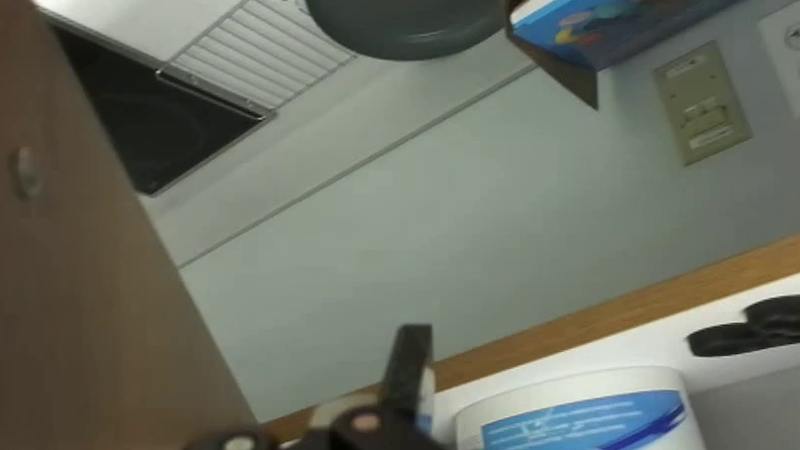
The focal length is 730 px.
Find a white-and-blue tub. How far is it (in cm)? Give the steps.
Pixel: (598, 445)
Edges: (454, 442), (703, 439)
Span in pixels = √((703 − 454)² + (442 − 439)²) = 249 px
Physical span ≈ 16.2 cm
Distance from the camera = focal length × physical span / span in pixels = 730 × 16.2 / 249 = 47.5 cm
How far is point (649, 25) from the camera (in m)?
0.698
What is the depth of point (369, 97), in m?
1.057
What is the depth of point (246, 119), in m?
1.105
